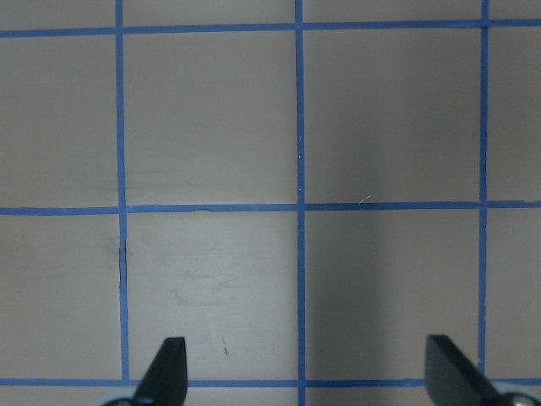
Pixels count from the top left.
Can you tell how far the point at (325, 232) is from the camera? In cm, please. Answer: ~52.3 centimeters
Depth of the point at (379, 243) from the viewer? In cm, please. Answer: ~52.2 centimeters
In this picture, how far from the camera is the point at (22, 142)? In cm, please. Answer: ~52.9 centimeters
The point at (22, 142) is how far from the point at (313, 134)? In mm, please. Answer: ~394 millimeters
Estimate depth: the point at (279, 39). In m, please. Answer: ~0.518 meters
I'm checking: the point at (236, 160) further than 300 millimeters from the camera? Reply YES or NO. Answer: YES
